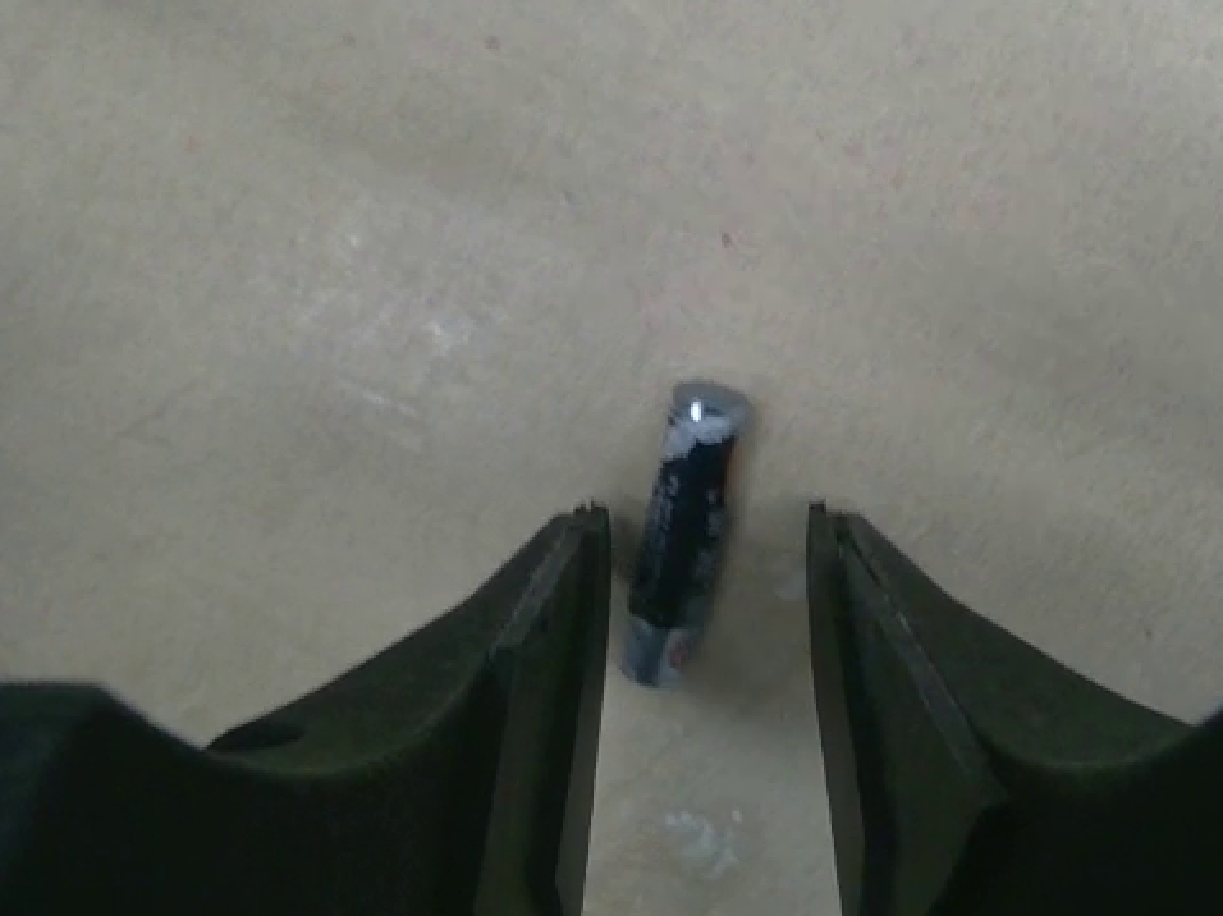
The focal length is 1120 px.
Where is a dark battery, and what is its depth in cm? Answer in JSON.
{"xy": [707, 415], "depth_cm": 14.6}
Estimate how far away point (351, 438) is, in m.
0.16
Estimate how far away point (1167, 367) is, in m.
0.14
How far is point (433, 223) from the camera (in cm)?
15.2
